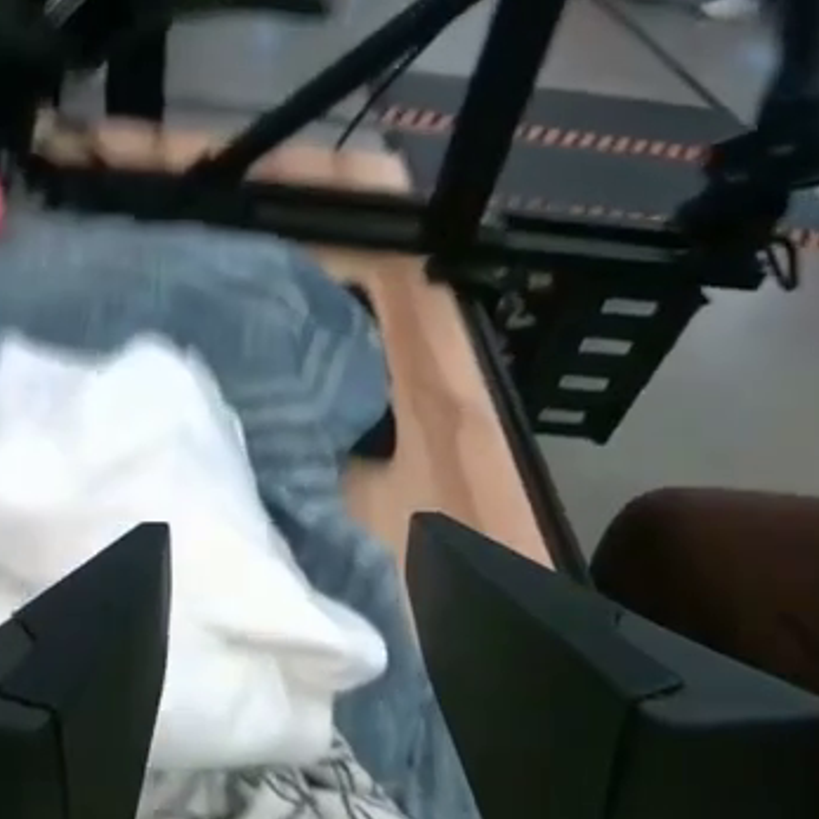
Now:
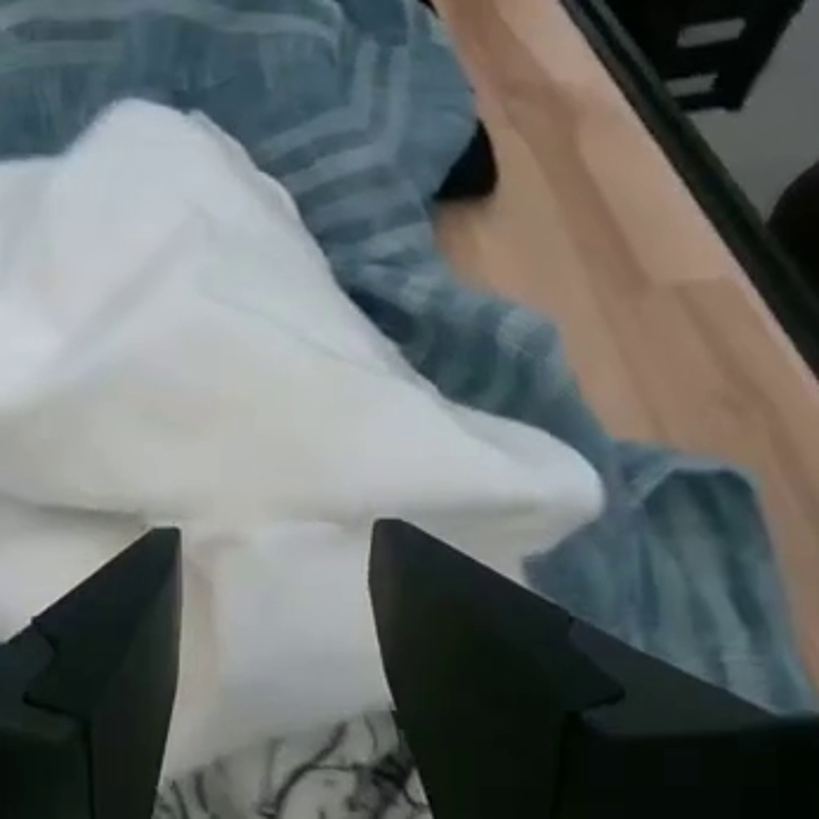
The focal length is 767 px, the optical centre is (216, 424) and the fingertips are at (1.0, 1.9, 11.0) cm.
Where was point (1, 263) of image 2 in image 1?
[45, 418]
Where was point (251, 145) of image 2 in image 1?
[225, 384]
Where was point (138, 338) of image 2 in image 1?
[127, 492]
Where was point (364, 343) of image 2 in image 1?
[262, 535]
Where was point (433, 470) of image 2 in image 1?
[284, 620]
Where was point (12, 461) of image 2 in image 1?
[27, 552]
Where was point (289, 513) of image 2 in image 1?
[198, 624]
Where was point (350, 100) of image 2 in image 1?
[301, 370]
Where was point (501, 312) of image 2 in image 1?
[361, 539]
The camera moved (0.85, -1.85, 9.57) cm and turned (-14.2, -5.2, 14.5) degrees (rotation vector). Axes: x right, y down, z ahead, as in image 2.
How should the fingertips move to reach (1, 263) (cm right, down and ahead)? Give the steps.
Same point in image 1: (45, 418)
Lens distortion: small
Without the rotation = (45, 418) rotated by (14.2, 5.2, -14.5) degrees = (93, 263)
Disparity in x = 93 - 1 = 92 px
Pixels from centre = 93 - 216 = -123 px
Depth = (focal length × move right - pixels from centre × move ahead) / disparity = (767 × 0.85 - (-123) × 9.57) / 92 = (651.95 - (-1177.11)) / 92 = 1829.06 / 92 = 19.9 cm
Right of the camera = (x - centre x) × depth / focal length = (1 - 216) × 19.9 / 767 = -5.6 cm
Down from the camera = (y - centre y) × depth / focal length = (263 - 424) × 19.9 / 767 = -4.2 cm
Offset = (right, down, depth) - fingertips = (-5.6, -4.2, 19.9) - (1.0, 1.9, 11.0) = (-6.6, -6.1, 8.9) cm
Between the fingers? no
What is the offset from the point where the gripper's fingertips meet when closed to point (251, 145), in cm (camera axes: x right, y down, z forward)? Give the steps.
Same point in image 1: (225, 384)
Lens distortion: small
Without the rotation = (225, 384) rotated by (14.2, 5.2, -14.5) degrees = (261, 178)
Disparity in y = 178 - 145 = 33 px
Pixels from centre = 178 - 424 = -246 px
Depth = (focal length × move down - pixels from centre × move ahead) / disparity = (767 × (-1.85) - (-246) × 9.57) / 33 = (-1418.95 - (-2354.22)) / 33 = 935.27 / 33 = 28.3 cm
Right of the camera = (x - centre x) × depth / focal length = (251 - 216) × 28.3 / 767 = 1.3 cm
Down from the camera = (y - centre y) × depth / focal length = (145 - 424) × 28.3 / 767 = -10.3 cm
Offset = (right, down, depth) - fingertips = (1.3, -10.3, 28.3) - (1.0, 1.9, 11.0) = (0.3, -12.2, 17.3) cm
Between the fingers? no
